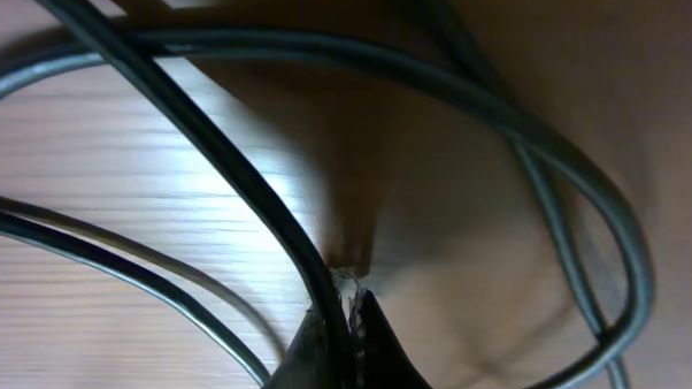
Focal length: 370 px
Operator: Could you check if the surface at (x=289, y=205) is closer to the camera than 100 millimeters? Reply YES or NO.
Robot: YES
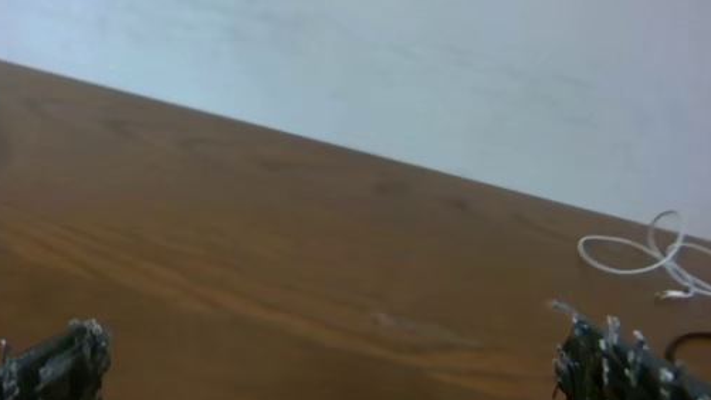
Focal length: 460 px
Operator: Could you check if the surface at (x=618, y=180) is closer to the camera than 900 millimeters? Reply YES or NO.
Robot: YES
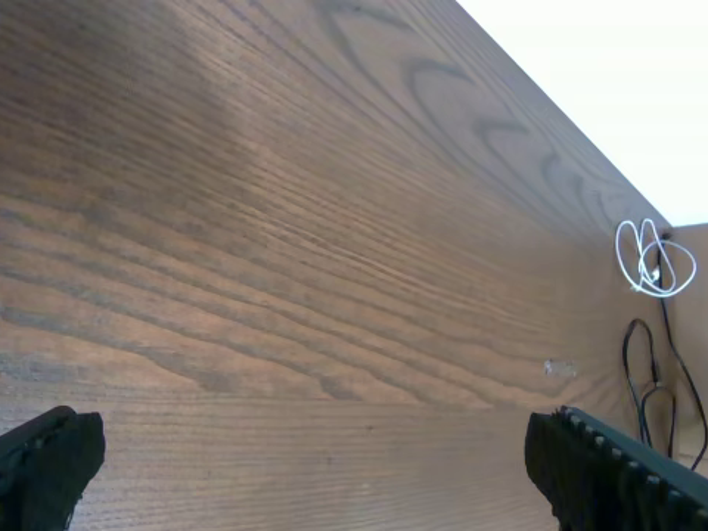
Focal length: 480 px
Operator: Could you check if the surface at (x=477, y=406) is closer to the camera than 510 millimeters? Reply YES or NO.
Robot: YES
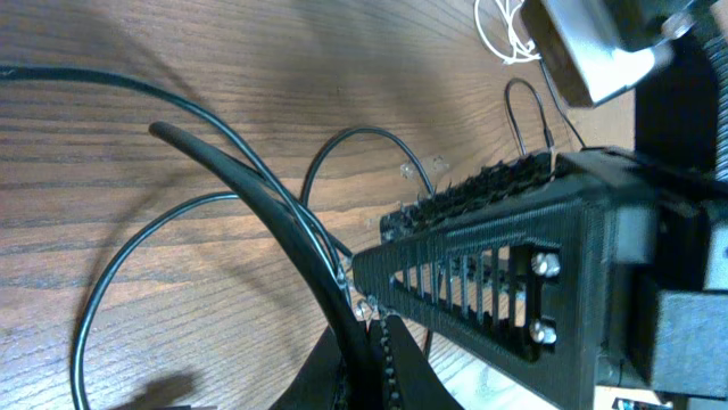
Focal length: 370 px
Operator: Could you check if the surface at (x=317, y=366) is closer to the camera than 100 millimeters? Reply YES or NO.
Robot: YES
